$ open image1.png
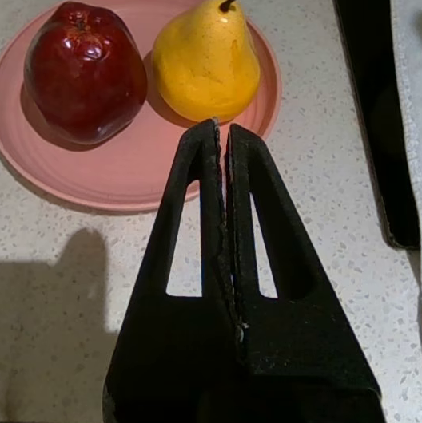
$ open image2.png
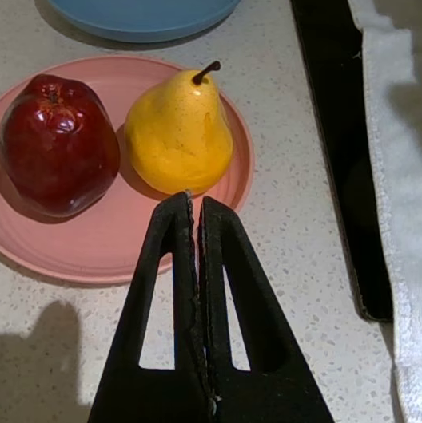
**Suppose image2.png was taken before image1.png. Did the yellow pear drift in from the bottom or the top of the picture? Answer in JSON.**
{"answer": "the bottom"}

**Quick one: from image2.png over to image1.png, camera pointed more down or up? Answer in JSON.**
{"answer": "down"}

